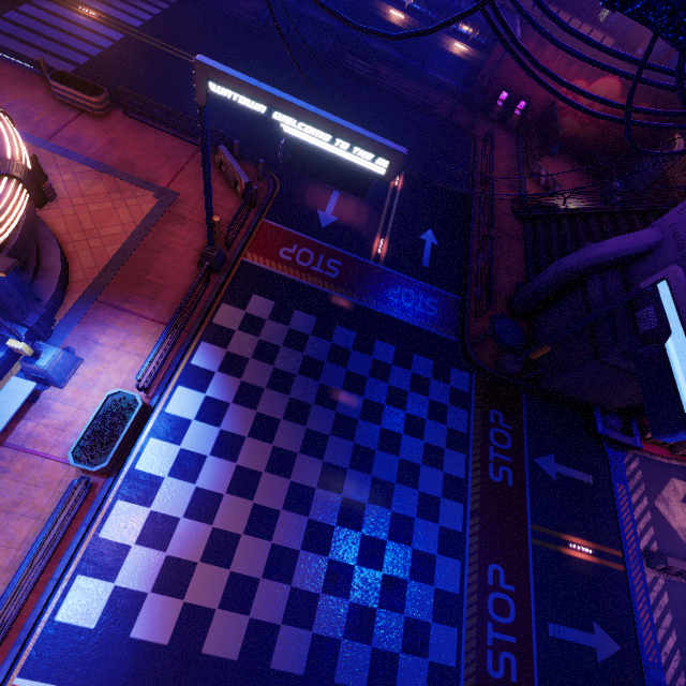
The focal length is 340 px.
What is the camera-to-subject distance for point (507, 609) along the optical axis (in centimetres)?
1142

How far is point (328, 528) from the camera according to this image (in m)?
11.0

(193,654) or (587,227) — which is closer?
(193,654)

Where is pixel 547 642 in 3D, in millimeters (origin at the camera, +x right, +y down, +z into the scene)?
(6734, 9881, 11312)

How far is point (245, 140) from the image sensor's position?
1817 centimetres

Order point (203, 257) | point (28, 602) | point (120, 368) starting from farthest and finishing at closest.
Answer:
point (203, 257) > point (120, 368) > point (28, 602)

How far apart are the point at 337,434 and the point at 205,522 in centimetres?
491

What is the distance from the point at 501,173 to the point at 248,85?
21.5 meters

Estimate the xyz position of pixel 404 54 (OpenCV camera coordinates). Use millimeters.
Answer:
(4711, -22081, 26219)

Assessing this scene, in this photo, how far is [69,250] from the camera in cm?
1248

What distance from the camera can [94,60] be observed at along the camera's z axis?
17.6 metres

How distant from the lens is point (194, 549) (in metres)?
9.77

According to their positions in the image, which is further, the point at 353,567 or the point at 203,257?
the point at 203,257

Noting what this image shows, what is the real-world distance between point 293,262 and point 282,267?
0.61 meters

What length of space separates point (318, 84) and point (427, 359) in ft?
66.1

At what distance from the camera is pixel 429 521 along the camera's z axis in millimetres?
11984

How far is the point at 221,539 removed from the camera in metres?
10.1

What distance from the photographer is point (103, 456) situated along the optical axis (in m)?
9.38

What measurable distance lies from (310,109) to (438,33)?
24182 mm

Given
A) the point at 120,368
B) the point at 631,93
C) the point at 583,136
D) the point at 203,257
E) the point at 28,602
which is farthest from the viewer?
the point at 583,136

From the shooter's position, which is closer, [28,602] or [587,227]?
[28,602]

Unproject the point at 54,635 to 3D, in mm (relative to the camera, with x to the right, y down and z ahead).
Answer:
(-6955, 7032, 8258)

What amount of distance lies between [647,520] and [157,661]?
18.6 metres
